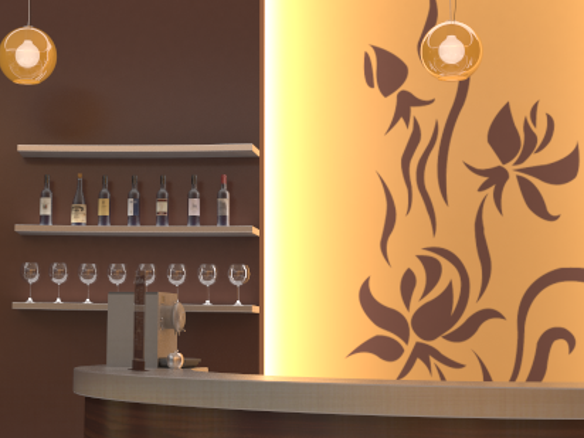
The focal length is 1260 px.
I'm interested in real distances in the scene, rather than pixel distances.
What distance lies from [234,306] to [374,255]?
1.21m

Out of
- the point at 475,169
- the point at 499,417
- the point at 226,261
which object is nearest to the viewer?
the point at 499,417

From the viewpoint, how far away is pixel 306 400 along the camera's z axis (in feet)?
14.0

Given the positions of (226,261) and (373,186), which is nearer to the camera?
(226,261)

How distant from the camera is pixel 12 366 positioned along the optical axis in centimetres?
697

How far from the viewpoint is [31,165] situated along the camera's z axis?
7086mm

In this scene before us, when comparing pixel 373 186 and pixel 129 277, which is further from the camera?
pixel 373 186

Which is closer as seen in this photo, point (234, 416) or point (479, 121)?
point (234, 416)

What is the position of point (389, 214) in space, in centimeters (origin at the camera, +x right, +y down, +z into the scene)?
(57, -3, 762)

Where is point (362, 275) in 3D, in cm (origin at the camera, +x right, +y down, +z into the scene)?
(41, 33, 764)

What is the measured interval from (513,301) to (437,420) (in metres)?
3.23

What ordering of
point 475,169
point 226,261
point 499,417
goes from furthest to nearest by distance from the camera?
point 475,169, point 226,261, point 499,417

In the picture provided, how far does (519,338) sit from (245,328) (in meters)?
1.56

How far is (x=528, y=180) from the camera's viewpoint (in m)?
7.39

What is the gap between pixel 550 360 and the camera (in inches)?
286

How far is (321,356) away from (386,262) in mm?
684

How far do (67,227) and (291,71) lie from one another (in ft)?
6.20

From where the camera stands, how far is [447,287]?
7.48 meters

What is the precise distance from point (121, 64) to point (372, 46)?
159cm

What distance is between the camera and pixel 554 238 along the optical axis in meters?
7.32

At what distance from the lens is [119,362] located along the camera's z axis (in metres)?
5.74

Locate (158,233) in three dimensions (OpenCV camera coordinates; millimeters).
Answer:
(-733, 79, 6871)

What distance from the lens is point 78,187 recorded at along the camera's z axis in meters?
6.97
